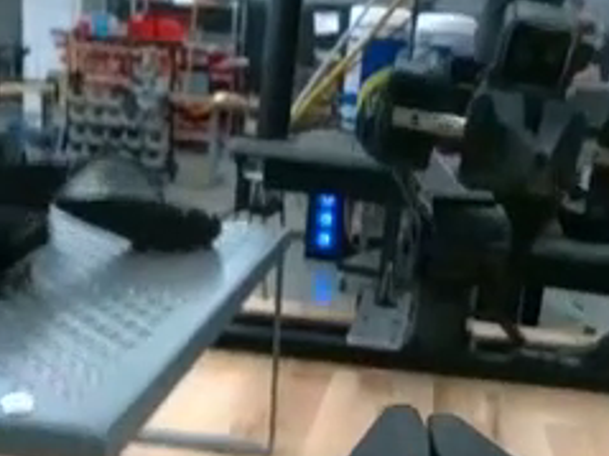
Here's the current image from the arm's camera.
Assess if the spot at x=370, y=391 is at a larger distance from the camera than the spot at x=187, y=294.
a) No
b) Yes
b
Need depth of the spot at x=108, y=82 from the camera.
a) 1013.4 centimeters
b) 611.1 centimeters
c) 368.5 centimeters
c
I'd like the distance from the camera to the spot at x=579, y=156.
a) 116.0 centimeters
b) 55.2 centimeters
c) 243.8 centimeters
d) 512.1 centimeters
b
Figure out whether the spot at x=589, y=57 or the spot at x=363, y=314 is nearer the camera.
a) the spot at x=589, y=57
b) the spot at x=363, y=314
a
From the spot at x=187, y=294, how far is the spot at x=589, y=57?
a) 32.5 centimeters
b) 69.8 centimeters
a
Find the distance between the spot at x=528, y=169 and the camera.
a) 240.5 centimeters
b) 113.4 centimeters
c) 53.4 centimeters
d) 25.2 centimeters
c
